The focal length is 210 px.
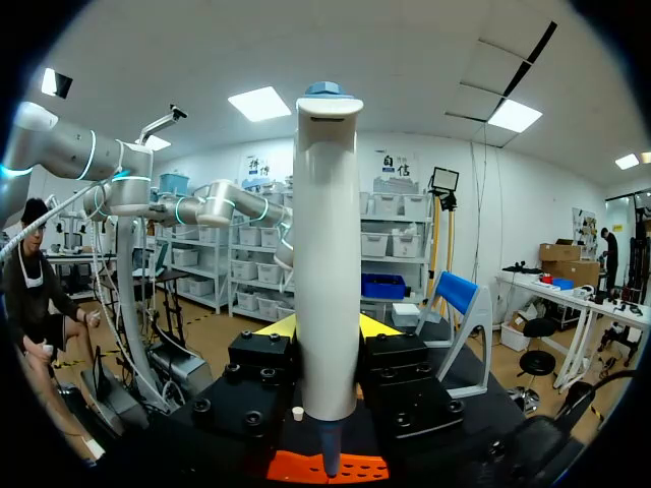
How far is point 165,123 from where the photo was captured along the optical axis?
0.606 m

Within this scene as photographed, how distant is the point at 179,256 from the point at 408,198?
329.1 centimetres

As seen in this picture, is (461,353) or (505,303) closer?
(461,353)

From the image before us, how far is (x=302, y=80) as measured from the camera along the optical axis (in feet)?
5.633

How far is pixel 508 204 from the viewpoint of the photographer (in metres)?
2.287

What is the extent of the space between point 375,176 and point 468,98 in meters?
1.576

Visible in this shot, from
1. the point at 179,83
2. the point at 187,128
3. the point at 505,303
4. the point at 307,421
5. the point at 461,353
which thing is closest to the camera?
the point at 307,421

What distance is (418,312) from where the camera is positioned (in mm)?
798

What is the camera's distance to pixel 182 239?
2741 mm

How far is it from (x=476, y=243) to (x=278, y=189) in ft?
8.610

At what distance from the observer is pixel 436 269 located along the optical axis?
8.020ft

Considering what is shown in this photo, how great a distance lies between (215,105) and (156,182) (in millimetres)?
3130

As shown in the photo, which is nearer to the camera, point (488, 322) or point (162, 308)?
point (488, 322)

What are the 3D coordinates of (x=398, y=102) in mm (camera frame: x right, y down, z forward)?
(750, -1494, 1938)

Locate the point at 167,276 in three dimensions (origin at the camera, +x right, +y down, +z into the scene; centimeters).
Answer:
(-132.5, 31.2, 135.9)

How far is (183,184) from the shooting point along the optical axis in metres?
3.058

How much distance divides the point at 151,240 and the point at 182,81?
3.066 meters

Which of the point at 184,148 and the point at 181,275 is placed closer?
the point at 181,275

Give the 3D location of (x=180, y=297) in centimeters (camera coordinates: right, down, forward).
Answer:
(-247.1, 98.6, 282.1)

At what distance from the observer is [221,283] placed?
2808 mm

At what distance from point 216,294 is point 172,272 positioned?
3.835 feet

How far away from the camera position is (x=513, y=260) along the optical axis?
2244 millimetres

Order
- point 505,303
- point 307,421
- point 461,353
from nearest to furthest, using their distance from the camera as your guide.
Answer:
point 307,421
point 461,353
point 505,303
